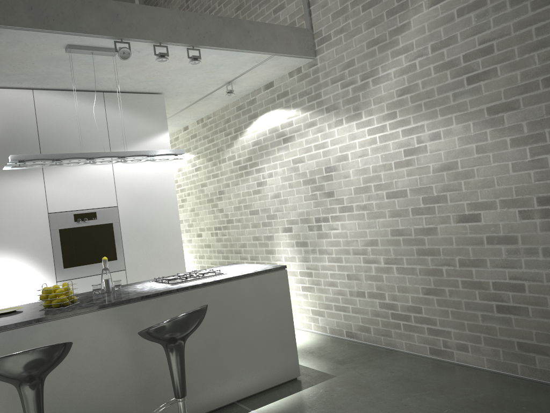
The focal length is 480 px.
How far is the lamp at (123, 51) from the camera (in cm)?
386.1
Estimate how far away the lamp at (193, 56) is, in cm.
424.0
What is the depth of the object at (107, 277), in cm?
383.2
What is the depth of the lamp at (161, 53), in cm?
406.4
